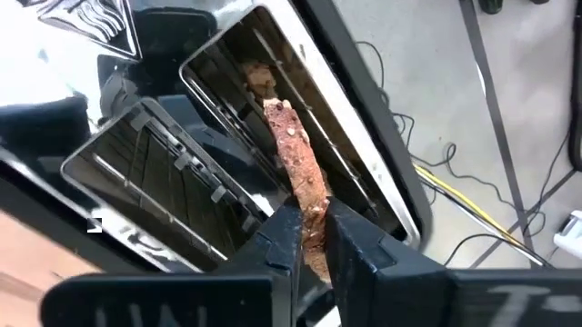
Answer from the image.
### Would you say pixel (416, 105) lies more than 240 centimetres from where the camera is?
no

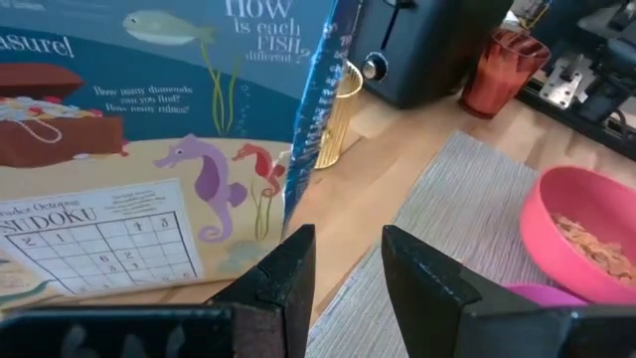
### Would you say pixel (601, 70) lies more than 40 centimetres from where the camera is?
yes

